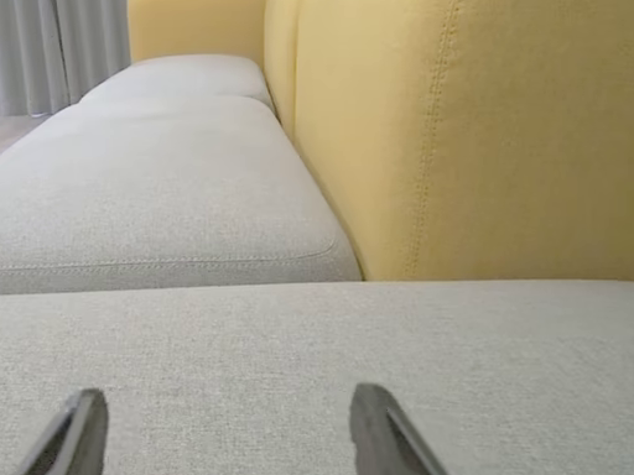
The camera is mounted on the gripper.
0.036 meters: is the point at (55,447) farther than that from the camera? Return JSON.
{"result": true}

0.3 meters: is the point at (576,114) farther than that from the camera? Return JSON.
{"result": true}

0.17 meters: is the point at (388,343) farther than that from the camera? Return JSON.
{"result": true}

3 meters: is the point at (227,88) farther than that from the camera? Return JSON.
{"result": false}

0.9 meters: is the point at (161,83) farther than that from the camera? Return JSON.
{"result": true}

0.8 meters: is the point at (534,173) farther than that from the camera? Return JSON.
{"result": false}

